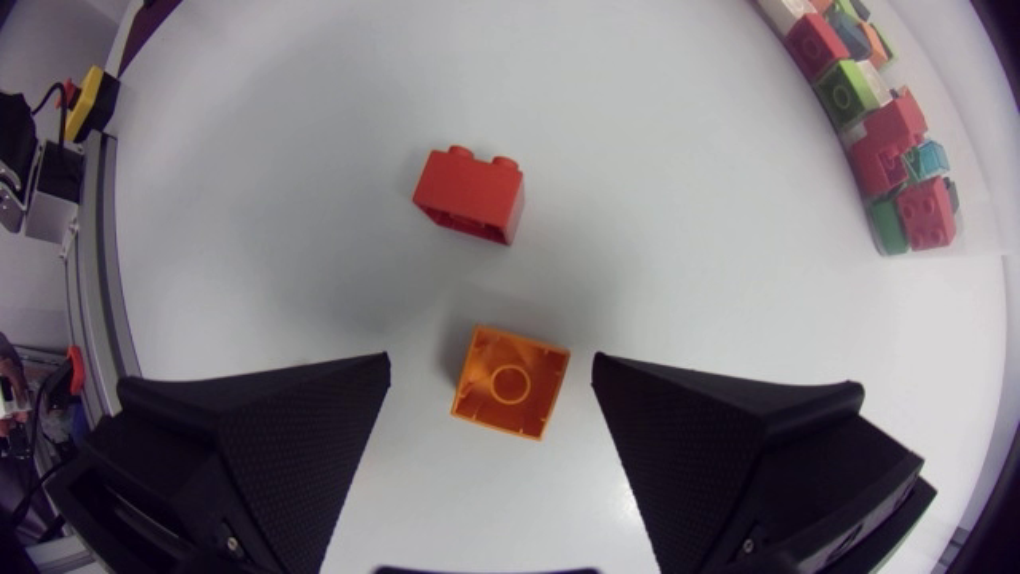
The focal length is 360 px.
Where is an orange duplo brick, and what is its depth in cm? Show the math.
Pixel: (515, 365)
Opposite edges: (462, 369), (557, 396)
Size in pixels = √((557 - 462)² + (396 - 369)²) = 99 px
Actual size ≈ 3.2 cm
Depth = focal length · actual size / size in pixels = 360 · 3.2 / 99 = 11.6 cm
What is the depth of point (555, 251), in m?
0.14
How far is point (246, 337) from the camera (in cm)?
14.7
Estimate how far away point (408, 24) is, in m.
0.16
